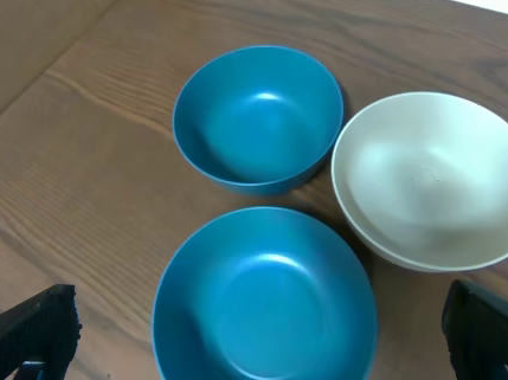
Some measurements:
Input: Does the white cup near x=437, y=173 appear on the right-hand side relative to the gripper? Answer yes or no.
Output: Yes
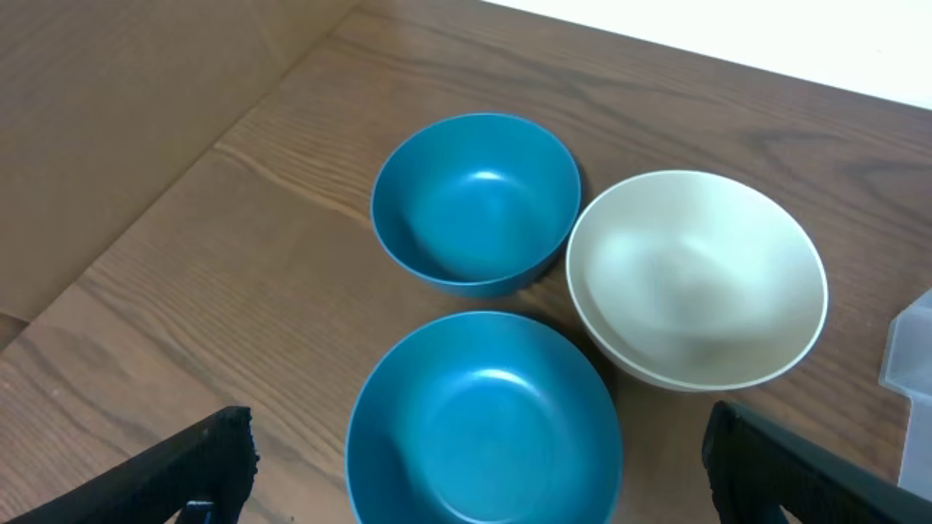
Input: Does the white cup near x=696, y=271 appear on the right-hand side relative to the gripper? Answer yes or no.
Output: Yes
